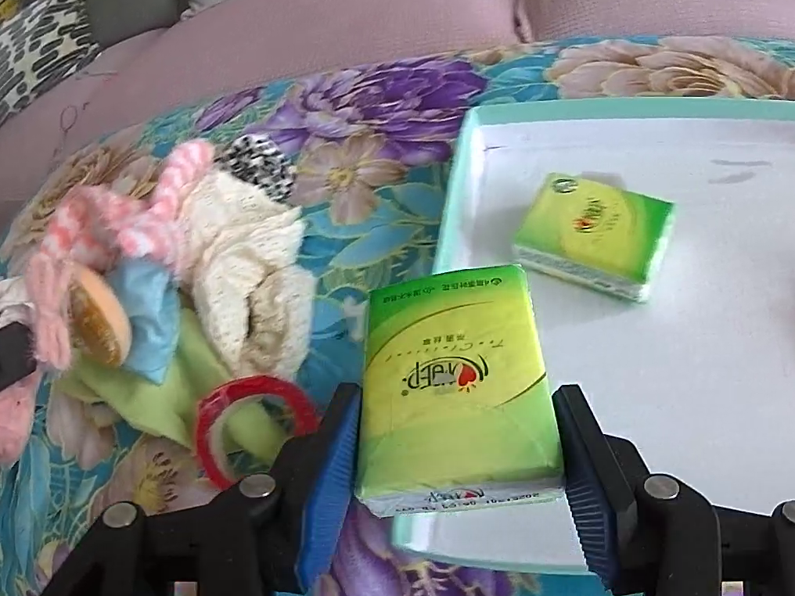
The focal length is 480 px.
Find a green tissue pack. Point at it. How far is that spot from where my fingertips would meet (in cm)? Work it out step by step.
Where the fingertips would meet: pixel (457, 401), depth ~ 12.9 cm
Green tissue pack: pixel (459, 427), depth ~ 10.4 cm
Forward = object depth - fingertip depth = 10.4 - 12.9 = -2.5 cm
Right of the fingertips ~ 0.0 cm
Down from the fingertips ~ -0.1 cm
Straight-line distance = sqrt(forward**2 + right**2 + down**2) = sqrt((-2.5)**2 + 0.0**2 + (-0.1)**2) = 2.5 cm
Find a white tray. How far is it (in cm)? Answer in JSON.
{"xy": [733, 385], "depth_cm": 17.1}
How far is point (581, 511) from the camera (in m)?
0.087
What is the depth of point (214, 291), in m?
0.203
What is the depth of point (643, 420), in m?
0.173
